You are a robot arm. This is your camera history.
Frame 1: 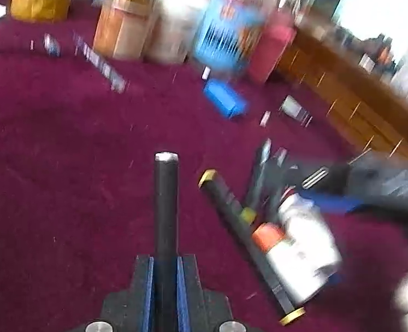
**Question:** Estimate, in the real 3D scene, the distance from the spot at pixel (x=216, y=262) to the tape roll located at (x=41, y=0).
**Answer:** roughly 49 cm

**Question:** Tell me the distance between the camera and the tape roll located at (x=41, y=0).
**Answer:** roughly 46 cm

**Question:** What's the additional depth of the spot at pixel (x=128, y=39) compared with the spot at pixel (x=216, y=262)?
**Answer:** roughly 20 cm

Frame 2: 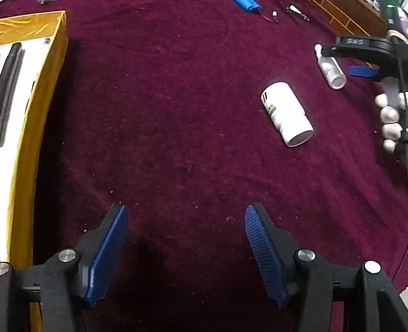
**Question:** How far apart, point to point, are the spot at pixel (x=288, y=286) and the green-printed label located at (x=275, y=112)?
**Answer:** roughly 19 cm

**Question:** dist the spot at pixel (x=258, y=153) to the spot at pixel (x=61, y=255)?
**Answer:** roughly 18 cm

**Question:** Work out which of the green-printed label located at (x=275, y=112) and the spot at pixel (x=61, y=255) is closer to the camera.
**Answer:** the spot at pixel (x=61, y=255)

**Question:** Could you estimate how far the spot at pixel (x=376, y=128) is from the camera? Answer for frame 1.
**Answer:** roughly 100 cm

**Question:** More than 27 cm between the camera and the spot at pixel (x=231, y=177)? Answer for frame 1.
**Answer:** yes

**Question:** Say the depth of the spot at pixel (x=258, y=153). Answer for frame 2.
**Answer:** roughly 21 cm

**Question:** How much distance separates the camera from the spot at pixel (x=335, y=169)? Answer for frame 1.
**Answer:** roughly 19 cm

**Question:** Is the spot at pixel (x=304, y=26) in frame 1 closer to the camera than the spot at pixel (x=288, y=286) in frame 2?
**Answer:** no

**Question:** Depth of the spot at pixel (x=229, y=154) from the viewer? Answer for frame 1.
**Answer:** roughly 37 cm

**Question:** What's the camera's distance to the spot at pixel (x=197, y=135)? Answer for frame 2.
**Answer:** roughly 20 cm

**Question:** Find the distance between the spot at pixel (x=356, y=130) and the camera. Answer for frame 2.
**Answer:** roughly 28 cm

